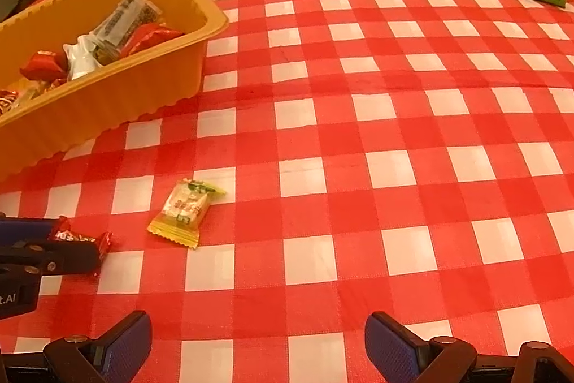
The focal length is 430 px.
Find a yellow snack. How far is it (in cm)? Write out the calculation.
Position in the image: (185, 209)
Endpoints: (170, 240), (201, 181)
Apparent size = √((201 − 170)² + (240 − 181)²) = 67 px
Physical size ≈ 4.1 cm
Depth = focal length × physical size ÷ apparent size = 430 × 4.1 ÷ 67 = 26.3 cm
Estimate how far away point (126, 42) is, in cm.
35.3
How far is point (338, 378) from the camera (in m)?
0.189
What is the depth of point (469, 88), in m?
0.282
